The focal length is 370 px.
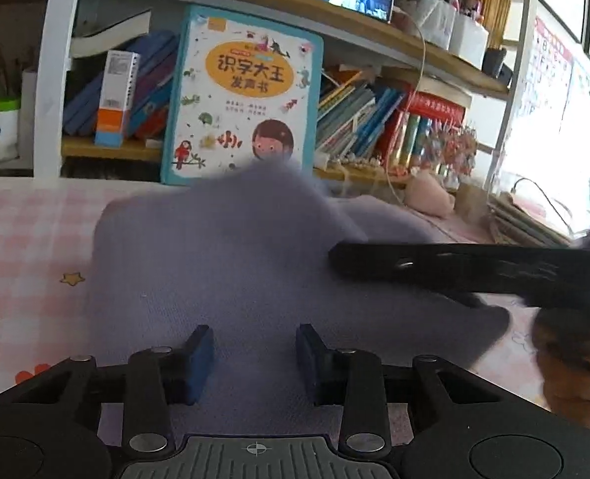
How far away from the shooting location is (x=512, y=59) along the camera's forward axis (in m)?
0.727

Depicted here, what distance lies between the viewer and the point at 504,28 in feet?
2.345

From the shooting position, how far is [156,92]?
1.740ft

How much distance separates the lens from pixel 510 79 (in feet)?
2.394

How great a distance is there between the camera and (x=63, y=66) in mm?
383

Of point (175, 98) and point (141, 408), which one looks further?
point (175, 98)

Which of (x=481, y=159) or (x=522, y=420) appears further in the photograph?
(x=481, y=159)

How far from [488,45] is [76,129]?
0.885 metres

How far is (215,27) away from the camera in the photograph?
1.607 ft

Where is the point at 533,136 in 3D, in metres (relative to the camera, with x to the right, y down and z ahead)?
(1.032, -0.439, 1.310)

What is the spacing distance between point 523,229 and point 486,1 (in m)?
0.552

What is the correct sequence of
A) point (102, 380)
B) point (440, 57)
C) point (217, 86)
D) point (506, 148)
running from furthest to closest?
point (506, 148) > point (440, 57) > point (217, 86) > point (102, 380)

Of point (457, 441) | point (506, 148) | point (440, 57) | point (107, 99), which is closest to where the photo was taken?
point (457, 441)

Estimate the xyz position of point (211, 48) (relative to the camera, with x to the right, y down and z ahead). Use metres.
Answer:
(-0.119, -0.288, 0.495)

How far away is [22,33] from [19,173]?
0.348m

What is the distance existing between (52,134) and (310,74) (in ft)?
1.360

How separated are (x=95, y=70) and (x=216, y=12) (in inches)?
8.24

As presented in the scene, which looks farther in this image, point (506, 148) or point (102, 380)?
point (506, 148)

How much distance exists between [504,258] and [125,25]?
54.1 centimetres

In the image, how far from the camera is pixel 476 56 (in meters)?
0.649

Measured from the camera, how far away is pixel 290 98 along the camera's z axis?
0.571 m

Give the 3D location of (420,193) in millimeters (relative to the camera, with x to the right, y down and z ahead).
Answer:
(245, -89, 691)

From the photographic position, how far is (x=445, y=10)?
566 millimetres
